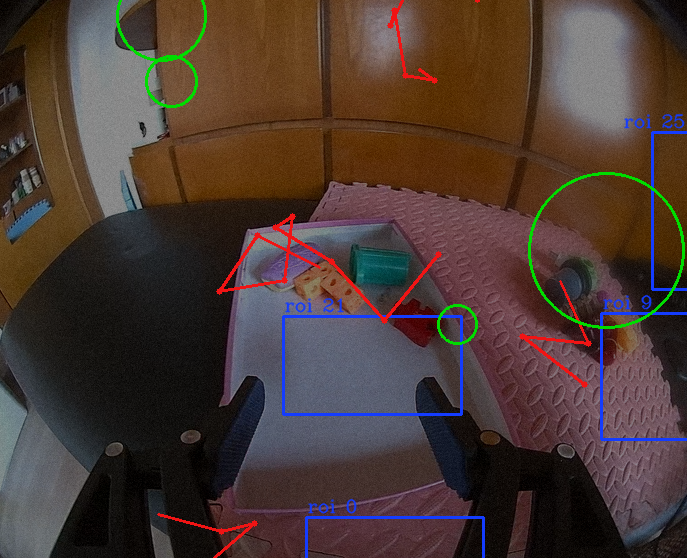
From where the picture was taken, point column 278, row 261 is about 10.8 in away.
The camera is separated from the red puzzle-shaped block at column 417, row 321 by 9.2 in.
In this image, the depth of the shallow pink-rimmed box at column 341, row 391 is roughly 7.8 in.
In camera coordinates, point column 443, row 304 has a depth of 9.6 in.
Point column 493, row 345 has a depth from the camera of 9.4 in.
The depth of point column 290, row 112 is 18.2 in.
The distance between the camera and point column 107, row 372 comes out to 8.9 in.
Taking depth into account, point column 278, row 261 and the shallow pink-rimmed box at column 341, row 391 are 5.6 in apart.
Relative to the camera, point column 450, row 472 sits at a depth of 2.6 in.
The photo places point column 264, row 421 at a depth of 6.9 in.
